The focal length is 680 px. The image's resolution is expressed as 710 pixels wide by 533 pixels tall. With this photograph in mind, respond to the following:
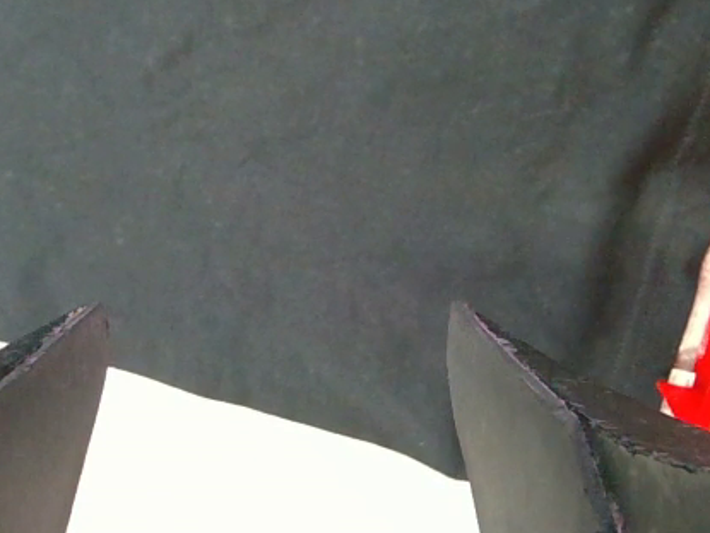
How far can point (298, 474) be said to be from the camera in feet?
1.069

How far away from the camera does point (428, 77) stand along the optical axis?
10.47 inches

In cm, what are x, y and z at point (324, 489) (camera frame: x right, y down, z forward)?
(-1.5, 10.6, 32.5)

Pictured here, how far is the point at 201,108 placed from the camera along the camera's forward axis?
0.931ft

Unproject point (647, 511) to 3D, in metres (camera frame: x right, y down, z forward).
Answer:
(0.027, 0.023, 0.066)

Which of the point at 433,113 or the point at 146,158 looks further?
the point at 146,158

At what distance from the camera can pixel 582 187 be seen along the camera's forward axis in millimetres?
268

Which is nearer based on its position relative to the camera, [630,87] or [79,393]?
[79,393]

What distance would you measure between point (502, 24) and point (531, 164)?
5.5 cm

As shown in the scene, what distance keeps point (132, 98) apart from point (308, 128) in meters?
0.081

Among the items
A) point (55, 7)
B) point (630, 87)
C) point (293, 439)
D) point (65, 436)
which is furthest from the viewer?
point (293, 439)

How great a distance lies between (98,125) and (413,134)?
0.141 m

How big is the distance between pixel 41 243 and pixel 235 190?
0.105 m

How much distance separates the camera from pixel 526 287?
28.3 cm

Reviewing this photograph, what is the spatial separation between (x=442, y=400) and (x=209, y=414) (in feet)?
0.367

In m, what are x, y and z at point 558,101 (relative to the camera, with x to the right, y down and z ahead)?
(0.077, -0.063, 0.261)

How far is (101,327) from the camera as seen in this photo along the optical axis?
145 mm

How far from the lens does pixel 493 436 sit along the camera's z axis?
0.117m

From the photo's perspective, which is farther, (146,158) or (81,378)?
(146,158)

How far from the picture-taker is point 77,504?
356 mm

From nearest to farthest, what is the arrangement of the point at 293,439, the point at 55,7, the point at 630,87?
the point at 630,87 < the point at 55,7 < the point at 293,439

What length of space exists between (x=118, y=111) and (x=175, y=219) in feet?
0.178

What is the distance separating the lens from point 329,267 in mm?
294
